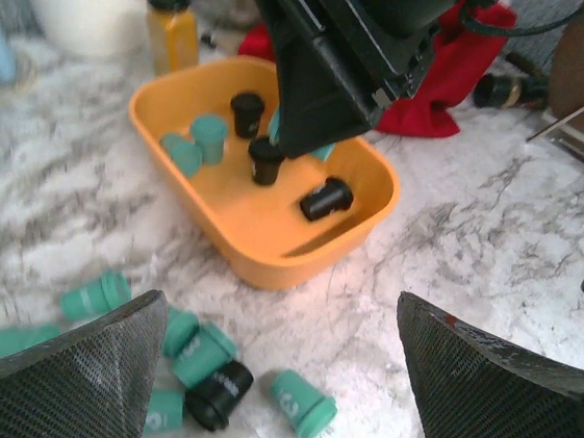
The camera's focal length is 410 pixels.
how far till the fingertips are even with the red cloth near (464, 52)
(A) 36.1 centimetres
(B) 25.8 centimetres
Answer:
A
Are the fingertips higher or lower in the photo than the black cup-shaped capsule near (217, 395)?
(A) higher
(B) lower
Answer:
A
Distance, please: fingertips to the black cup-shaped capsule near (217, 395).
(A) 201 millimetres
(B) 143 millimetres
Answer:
B
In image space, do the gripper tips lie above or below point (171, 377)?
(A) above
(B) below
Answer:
A
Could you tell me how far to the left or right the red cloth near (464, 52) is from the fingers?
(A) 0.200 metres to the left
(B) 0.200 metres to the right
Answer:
B
